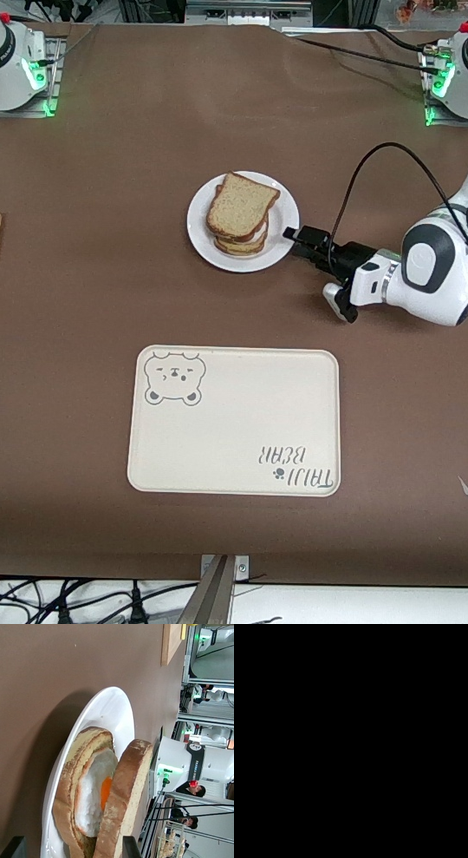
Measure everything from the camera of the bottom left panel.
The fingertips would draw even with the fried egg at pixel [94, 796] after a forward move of 0.066 m.
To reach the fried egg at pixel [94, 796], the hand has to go right.
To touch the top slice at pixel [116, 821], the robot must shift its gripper 0.033 m to the right, 0.002 m up and 0.043 m forward.
